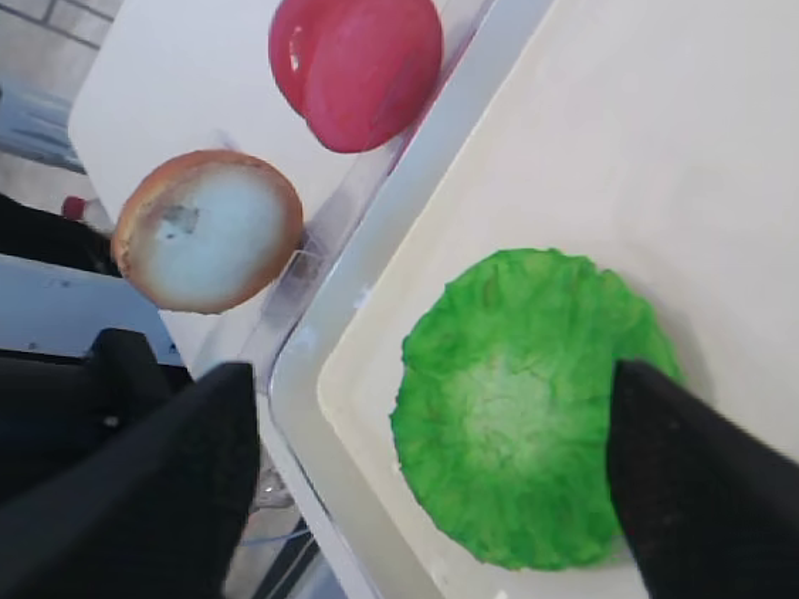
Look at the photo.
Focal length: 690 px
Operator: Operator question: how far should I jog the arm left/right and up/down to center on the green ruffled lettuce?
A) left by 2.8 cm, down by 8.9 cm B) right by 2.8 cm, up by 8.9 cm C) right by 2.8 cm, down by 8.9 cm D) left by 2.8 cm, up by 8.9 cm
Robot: C
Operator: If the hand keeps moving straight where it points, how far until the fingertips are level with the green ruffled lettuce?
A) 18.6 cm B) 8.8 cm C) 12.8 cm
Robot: C
